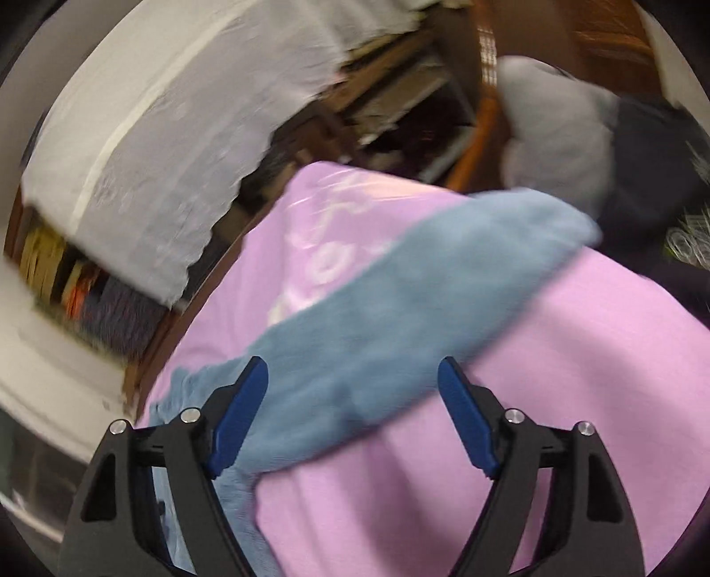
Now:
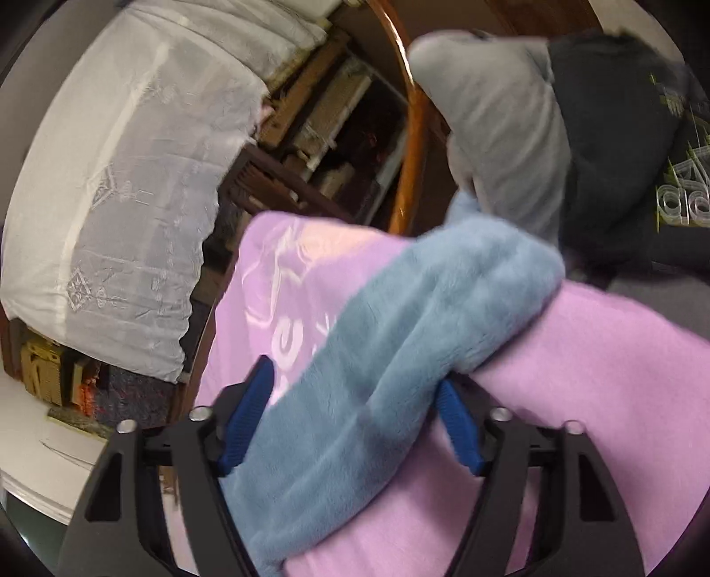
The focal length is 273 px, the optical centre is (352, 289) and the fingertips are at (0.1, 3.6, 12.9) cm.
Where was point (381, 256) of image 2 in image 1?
[450, 201]
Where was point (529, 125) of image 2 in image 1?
[583, 151]
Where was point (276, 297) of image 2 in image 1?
[325, 225]
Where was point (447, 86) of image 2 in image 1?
[523, 99]
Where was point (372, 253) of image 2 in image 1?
[439, 198]
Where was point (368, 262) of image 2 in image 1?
[437, 203]
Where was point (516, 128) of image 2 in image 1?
[572, 150]
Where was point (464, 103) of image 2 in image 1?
[533, 117]
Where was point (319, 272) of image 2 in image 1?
[381, 207]
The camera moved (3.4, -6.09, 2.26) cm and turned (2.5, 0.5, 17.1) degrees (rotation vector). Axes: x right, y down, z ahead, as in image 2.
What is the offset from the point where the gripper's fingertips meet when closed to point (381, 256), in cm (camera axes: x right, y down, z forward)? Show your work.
In image 1: (450, 201)
Lens distortion: too large to triangulate
Depth ≈ 19.7 cm
Right of the camera = (x - centre x) × depth / focal length = (381 - 352) × 19.7 / 273 = 2.1 cm
Down from the camera = (y - centre y) × depth / focal length = (256 - 289) × 19.7 / 273 = -2.4 cm
Offset = (right, down, depth) - fingertips = (2.1, -2.4, 19.7) - (0.1, 3.6, 12.9) = (2.0, -6.0, 6.8) cm
Between the fingers? no
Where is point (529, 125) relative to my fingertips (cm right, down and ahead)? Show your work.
In image 1: (583, 151)
Lens distortion: too large to triangulate
Depth ≈ 16.5 cm
Right of the camera ≈ 15.2 cm
Down from the camera ≈ -14.1 cm
Offset = (right, down, depth) - fingertips = (15.2, -14.1, 16.5) - (0.1, 3.6, 12.9) = (15.1, -17.7, 3.6) cm
Between the fingers? no
